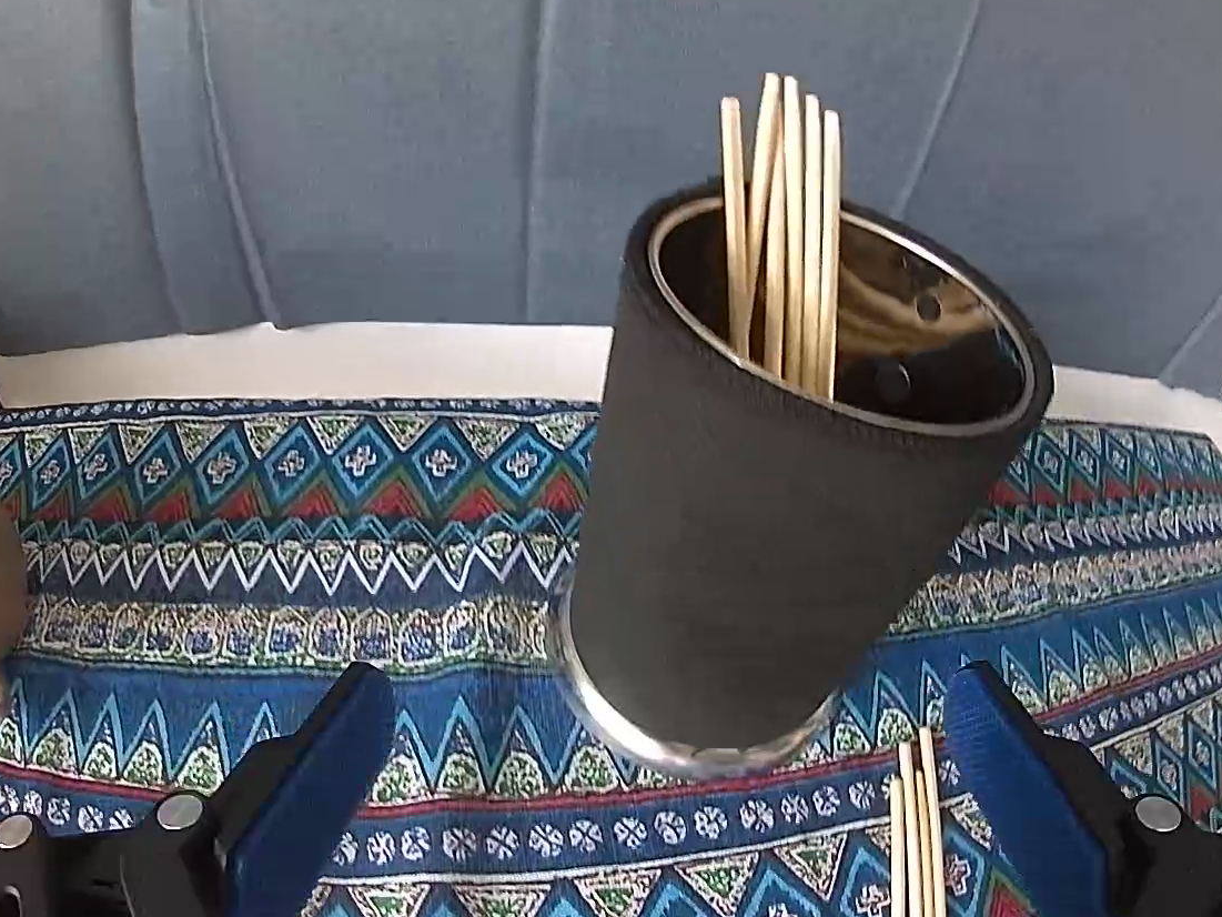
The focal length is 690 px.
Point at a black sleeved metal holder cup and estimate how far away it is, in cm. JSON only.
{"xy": [757, 522], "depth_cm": 16.0}
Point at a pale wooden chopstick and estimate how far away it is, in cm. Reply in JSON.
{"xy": [899, 813], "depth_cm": 23.0}
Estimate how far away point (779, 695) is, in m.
0.217
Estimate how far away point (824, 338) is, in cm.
20.2
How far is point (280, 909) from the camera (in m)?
0.062
